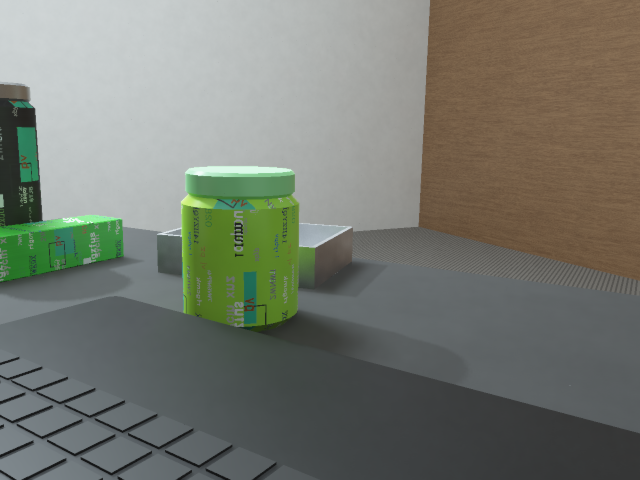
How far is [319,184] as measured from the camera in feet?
14.141

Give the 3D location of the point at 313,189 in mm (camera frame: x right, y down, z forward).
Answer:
(-47, -367, 4294)

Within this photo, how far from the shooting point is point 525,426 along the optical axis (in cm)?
22.2

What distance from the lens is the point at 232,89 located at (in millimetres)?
3883

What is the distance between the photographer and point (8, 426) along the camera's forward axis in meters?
0.214

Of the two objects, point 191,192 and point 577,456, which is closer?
point 577,456

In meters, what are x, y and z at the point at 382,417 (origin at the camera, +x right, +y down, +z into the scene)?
(0.024, 0.068, 0.226)

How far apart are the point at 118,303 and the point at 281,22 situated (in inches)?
153.54

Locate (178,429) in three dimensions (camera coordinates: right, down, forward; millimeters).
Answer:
(-51, 68, 212)

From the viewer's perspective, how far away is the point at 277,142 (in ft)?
13.444

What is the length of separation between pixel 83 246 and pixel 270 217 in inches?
9.74

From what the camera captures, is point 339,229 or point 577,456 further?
point 339,229

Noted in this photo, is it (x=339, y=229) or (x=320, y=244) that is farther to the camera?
(x=339, y=229)

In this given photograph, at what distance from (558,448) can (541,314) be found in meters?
0.206

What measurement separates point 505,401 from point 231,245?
16.9cm

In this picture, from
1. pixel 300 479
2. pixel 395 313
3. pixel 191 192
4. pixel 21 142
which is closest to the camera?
pixel 300 479

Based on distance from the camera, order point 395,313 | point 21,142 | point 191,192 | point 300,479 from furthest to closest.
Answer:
point 21,142 → point 395,313 → point 191,192 → point 300,479

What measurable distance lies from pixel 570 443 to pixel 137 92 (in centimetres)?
373.2

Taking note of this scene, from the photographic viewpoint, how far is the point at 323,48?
4141mm

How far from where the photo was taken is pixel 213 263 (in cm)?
33.9

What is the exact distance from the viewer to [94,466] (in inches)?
7.48

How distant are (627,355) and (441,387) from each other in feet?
0.459

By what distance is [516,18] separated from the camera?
376.6 centimetres
